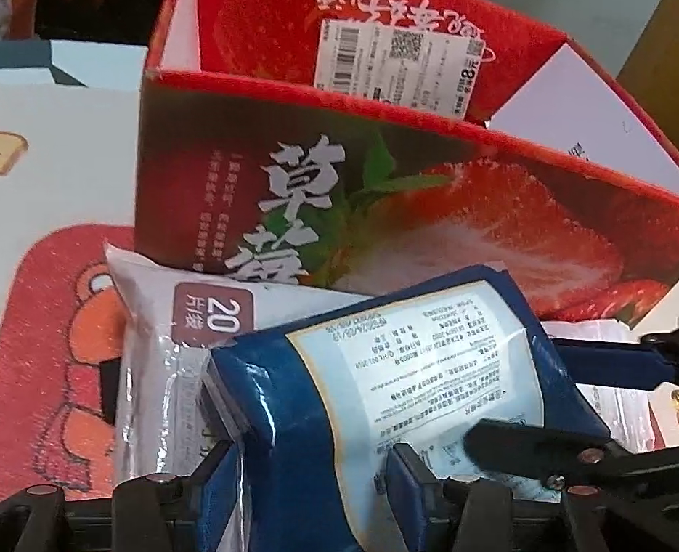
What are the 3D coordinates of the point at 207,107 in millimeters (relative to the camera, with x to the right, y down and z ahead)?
(-43, -57, 171)

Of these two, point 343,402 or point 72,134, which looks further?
point 72,134

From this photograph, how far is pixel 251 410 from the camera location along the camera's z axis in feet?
0.452

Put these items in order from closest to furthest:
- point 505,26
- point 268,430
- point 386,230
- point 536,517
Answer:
point 536,517 → point 268,430 → point 386,230 → point 505,26

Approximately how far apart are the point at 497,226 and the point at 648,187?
0.082 metres

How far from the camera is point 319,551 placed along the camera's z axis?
13.6cm

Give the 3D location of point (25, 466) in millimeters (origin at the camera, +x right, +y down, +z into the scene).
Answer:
(-127, 75, 184)

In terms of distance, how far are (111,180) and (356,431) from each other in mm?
236

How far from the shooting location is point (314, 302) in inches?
8.91

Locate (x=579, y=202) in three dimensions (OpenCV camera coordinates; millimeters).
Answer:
(108, -35, 227)

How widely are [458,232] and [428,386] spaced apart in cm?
8.7

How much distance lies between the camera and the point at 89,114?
0.345m

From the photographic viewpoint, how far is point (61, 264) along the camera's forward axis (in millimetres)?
255

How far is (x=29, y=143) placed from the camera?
0.308 metres

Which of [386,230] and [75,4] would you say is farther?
[75,4]

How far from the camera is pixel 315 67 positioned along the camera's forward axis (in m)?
0.393

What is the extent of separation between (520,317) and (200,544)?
0.491 feet

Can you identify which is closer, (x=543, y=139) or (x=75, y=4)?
(x=543, y=139)

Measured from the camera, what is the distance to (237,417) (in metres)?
0.143

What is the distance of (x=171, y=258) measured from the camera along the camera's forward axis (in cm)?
22.2

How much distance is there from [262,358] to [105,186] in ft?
0.685

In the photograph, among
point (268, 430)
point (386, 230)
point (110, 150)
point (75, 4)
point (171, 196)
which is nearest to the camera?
point (268, 430)

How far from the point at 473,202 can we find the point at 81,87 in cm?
31.1
